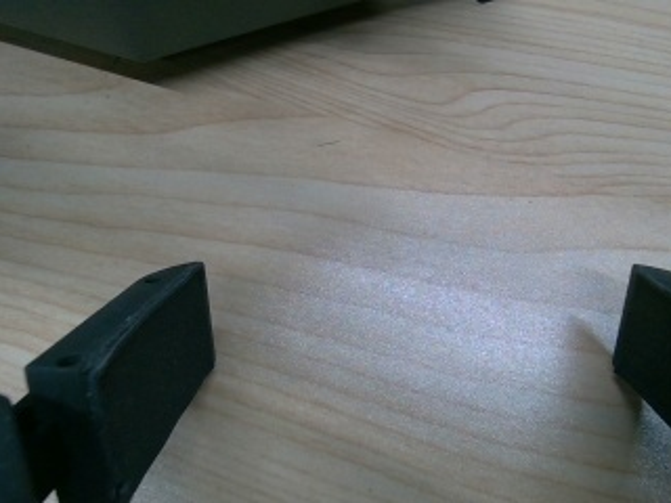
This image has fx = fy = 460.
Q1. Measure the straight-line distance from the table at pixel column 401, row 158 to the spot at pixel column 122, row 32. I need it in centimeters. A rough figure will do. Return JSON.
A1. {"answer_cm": 5}

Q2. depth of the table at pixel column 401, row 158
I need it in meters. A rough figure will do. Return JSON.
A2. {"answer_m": 0.08}

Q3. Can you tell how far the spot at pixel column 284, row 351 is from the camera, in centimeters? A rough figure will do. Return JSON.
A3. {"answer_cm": 7}

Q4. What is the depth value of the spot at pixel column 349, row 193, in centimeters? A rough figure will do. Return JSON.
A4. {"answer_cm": 8}

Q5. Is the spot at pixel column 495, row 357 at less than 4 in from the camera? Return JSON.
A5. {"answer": true}

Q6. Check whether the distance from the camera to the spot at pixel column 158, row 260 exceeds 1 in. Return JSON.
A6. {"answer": true}

